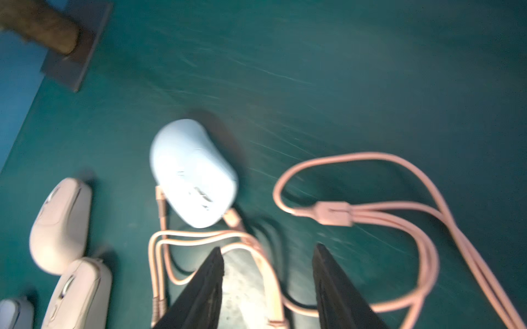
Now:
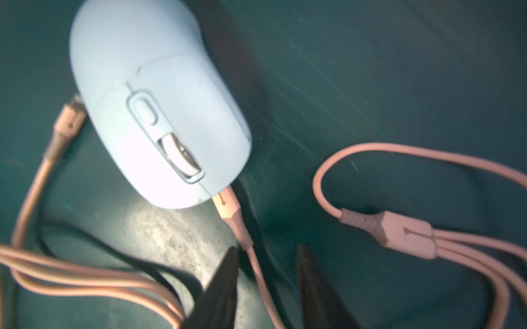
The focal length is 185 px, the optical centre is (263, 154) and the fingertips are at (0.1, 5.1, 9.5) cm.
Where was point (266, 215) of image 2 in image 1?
[256, 221]
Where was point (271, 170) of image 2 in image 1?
[254, 194]
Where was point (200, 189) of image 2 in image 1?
[214, 212]
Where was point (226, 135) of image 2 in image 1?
[222, 181]
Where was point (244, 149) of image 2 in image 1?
[231, 186]
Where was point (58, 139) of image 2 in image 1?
[161, 203]
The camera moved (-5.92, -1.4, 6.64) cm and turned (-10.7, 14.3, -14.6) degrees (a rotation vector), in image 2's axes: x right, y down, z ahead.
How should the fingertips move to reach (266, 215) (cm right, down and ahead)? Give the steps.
In image 1: (256, 221)
Lens distortion: small
With the camera's turn undone = (256, 221) rotated by (10.7, -14.3, 14.6) degrees = (197, 177)
Disparity in x = 197 - 266 = -69 px
Pixels from centre = 197 - 263 = -66 px
Depth = (focal length * move right - pixels from centre * move ahead) / disparity = (185 * (-5.92) - (-66) * 6.64) / (-69) = (-1095.2 - (-438.24)) / (-69) = -656.96 / (-69) = 9.5 cm
Right of the camera ≈ 0.2 cm
Down from the camera ≈ 2.9 cm
From the fingertips = (right, down, depth) - fingertips = (0.2, 2.9, 9.5) - (0.1, 5.1, 9.5) = (0.1, -2.2, 0.0) cm
Between the fingers? no
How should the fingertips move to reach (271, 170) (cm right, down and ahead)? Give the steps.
In image 1: (254, 194)
Lens distortion: small
With the camera's turn undone = (254, 194) rotated by (10.7, -14.3, 14.6) degrees = (201, 150)
Disparity in x = 201 - 271 = -70 px
Pixels from centre = 201 - 263 = -62 px
Depth = (focal length * move right - pixels from centre * move ahead) / disparity = (185 * (-5.92) - (-62) * 6.64) / (-70) = (-1095.2 - (-411.68)) / (-70) = -683.52 / (-70) = 9.8 cm
Right of the camera = (x - centre x) * depth / focal length = (271 - 263) * 9.8 / 185 = 0.4 cm
Down from the camera = (y - centre y) * depth / focal length = (170 - 154) * 9.8 / 185 = 0.8 cm
From the fingertips = (right, down, depth) - fingertips = (0.4, 0.8, 9.8) - (0.1, 5.1, 9.5) = (0.3, -4.3, 0.3) cm
Between the fingers? no
